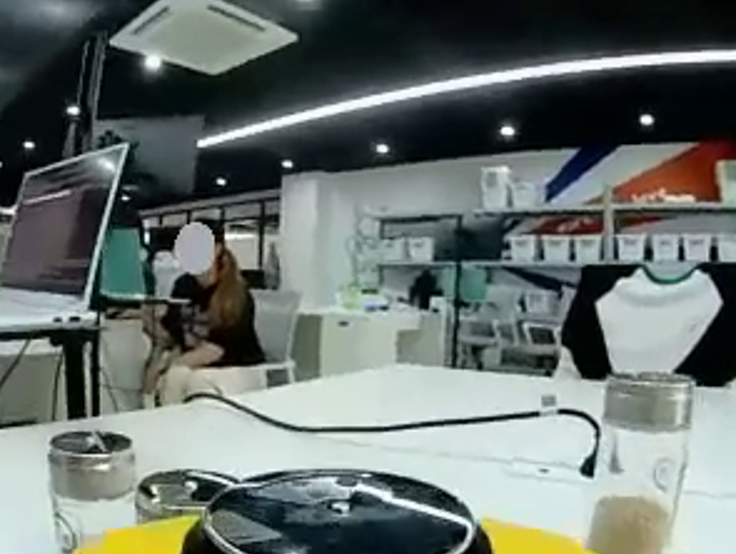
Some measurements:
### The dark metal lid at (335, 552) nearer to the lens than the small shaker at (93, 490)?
yes

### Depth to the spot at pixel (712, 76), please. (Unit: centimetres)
I'd estimate 375.6 centimetres.

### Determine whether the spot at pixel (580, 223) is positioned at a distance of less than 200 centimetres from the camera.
no

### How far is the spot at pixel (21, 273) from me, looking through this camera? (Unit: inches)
Close to 28.9 inches.

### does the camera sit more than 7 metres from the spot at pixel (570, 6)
no

